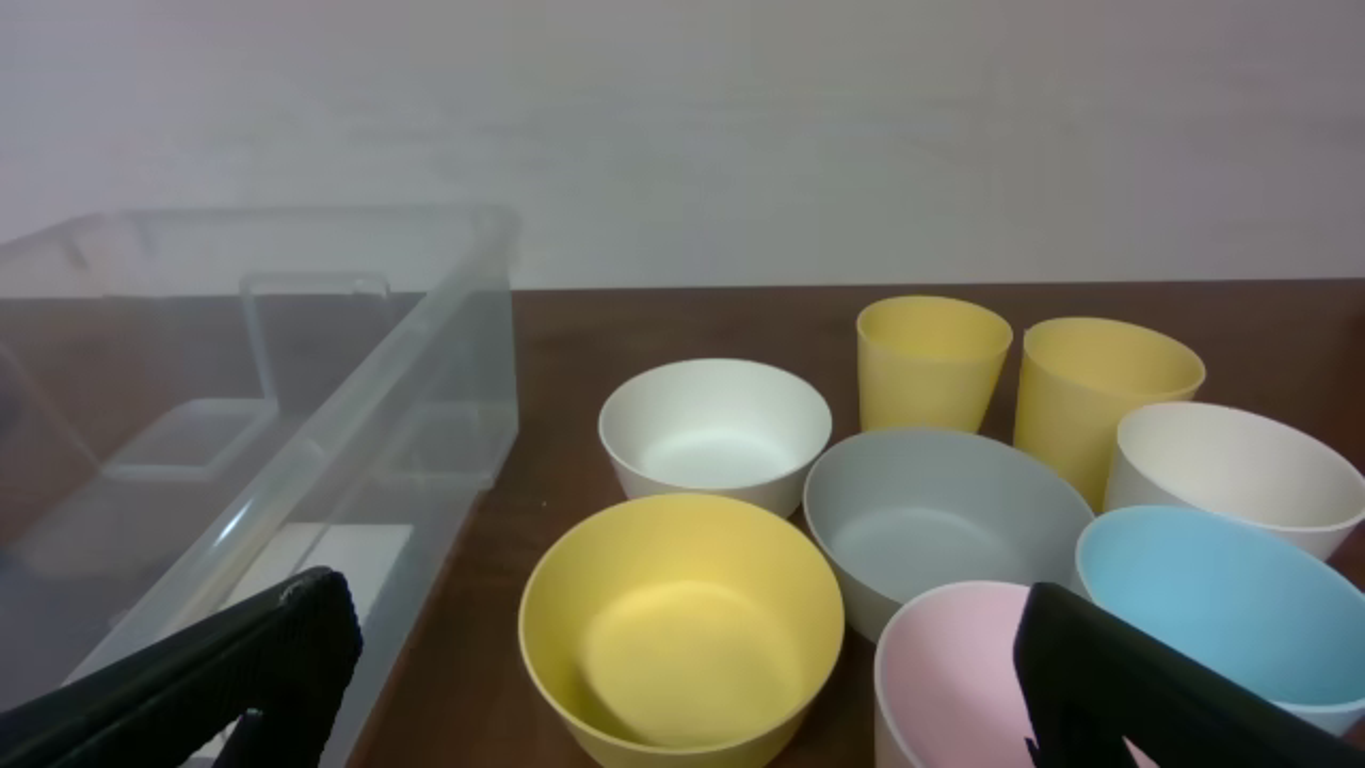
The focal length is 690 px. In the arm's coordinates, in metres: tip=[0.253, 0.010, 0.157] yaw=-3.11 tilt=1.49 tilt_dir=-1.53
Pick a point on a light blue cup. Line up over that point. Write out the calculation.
Light blue cup: pixel (1191, 574)
Spot straight below the gripper: below the image
Gap right in the image ≈ 0.168 m
Gap up in the image ≈ 0.109 m
Image right, in the arm's axes = (cos(yaw), sin(yaw)) = (cos(-3.11), sin(-3.11)) = (-1.000, -0.032)
Image up, in the arm's axes = (-sin(yaw), cos(yaw)) = (0.032, -1.000)
Move = gap right × image right + gap up × image up = 0.168 × (-1.000, -0.032) + 0.109 × (0.032, -1.000) = (-0.165, -0.114) m
Target = tip + move = (0.253, 0.010) + (-0.165, -0.114) = (0.088, -0.104) m
Length of the move = √((-0.165)² + (-0.114)²) = 0.201 m
Lined up already (within 0.02 m)? 0.201 ≥ 0.02, so no
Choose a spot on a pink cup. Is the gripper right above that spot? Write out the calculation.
Pink cup: pixel (950, 696)
Spot straight below the gripper: below the image
Gap right in the image ≈ 0.078 m
Gap up in the image ≈ 0.079 m
Image right, in the arm's axes = (cos(yaw), sin(yaw)) = (cos(-3.11), sin(-3.11)) = (-1.000, -0.032)
Image up, in the arm's axes = (-sin(yaw), cos(yaw)) = (0.032, -1.000)
Move = gap right × image right + gap up × image up = 0.078 × (-1.000, -0.032) + 0.079 × (0.032, -1.000) = (-0.075, -0.081) m
Target = tip + move = (0.253, 0.010) + (-0.075, -0.081) = (0.178, -0.071) m
Length of the move = √((-0.075)² + (-0.081)²) = 0.110 m
Lined up (within 0.02 m)? 0.110 ≥ 0.02, so no
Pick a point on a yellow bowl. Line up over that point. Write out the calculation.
Yellow bowl: pixel (679, 621)
Spot straight below the gripper: below the image
Gap right in the image ≈ -0.013 m
Gap up in the image ≈ 0.144 m
Image right, in the arm's axes = (cos(yaw), sin(yaw)) = (cos(-3.11), sin(-3.11)) = (-1.000, -0.032)
Image up, in the arm's axes = (-sin(yaw), cos(yaw)) = (0.032, -1.000)
Move = gap right × image right + gap up × image up = -0.013 × (-1.000, -0.032) + 0.144 × (0.032, -1.000) = (0.018, -0.144) m
Target = tip + move = (0.253, 0.010) + (0.018, -0.144) = (0.271, -0.134) m
Length of the move = √(0.018² + (-0.144)²) = 0.145 m
Lined up already (within 0.02 m)? 0.145 ≥ 0.02, so no
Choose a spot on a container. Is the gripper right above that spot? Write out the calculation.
Container: pixel (259, 376)
Spot straight below the gripper: below the image
Gap right in the image ≈ -0.285 m
Gap up in the image ≈ 0.326 m
Image right, in the arm's axes = (cos(yaw), sin(yaw)) = (cos(-3.11), sin(-3.11)) = (-1.000, -0.032)
Image up, in the arm's axes = (-sin(yaw), cos(yaw)) = (0.032, -1.000)
Move = gap right × image right + gap up × image up = -0.285 × (-1.000, -0.032) + 0.326 × (0.032, -1.000) = (0.295, -0.317) m
Target = tip + move = (0.253, 0.010) + (0.295, -0.317) = (0.548, -0.307) m
Length of the move = √(0.295² + (-0.317)²) = 0.433 m
Lined up (within 0.02 m)? 0.433 ≥ 0.02, so no
